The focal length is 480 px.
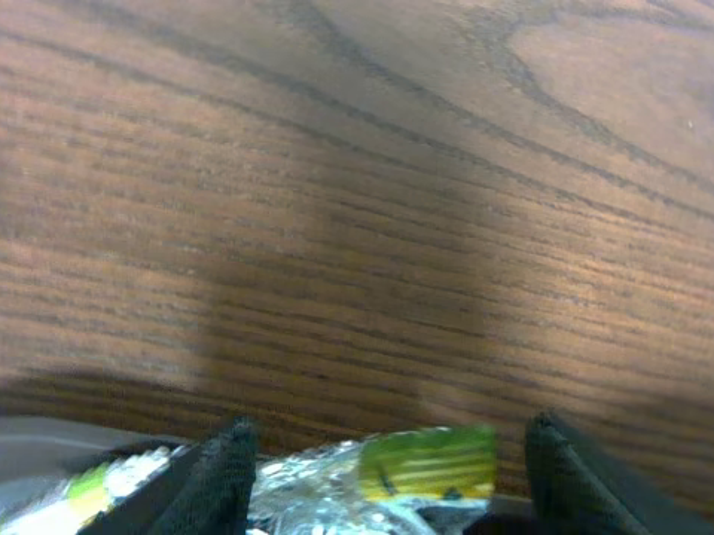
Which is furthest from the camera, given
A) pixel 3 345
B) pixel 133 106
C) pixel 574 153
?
pixel 574 153

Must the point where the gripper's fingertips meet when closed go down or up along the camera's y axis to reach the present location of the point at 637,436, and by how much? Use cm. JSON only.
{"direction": "down", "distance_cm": 2.2}

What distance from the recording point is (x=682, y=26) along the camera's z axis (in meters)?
0.197

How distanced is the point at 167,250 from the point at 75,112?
0.169ft

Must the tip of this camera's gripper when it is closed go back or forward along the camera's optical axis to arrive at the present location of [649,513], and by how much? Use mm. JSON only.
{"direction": "back", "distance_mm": 39}

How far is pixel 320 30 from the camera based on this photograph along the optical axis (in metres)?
0.170

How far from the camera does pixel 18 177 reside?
144mm

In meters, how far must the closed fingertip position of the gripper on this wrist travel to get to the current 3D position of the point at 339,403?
0.047

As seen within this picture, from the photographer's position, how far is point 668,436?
0.153 m

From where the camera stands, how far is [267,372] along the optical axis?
14.0cm

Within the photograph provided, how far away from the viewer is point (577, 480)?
6.9 centimetres

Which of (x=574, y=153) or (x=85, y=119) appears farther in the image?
(x=574, y=153)

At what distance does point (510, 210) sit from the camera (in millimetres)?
164

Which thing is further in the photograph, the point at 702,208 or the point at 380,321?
the point at 702,208

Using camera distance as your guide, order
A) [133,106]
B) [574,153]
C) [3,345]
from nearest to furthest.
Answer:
[3,345] < [133,106] < [574,153]

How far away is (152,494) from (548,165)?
158 mm

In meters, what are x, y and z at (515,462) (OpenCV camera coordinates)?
(0.048, 0.059, 0.143)

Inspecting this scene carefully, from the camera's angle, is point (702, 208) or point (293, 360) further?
point (702, 208)

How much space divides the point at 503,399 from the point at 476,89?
10.9 cm

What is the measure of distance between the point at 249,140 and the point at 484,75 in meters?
0.089

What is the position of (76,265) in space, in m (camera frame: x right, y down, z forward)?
(-0.078, -0.001, 0.140)

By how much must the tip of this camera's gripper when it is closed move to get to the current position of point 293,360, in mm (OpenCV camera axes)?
(-24, -7, 47)

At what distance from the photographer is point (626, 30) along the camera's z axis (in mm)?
191

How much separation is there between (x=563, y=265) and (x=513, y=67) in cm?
7.8

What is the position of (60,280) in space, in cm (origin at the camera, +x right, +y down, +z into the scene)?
(-8.2, 0.4, 13.9)

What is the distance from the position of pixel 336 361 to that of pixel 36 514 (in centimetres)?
7.9

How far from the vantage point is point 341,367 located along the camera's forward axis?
0.143 meters
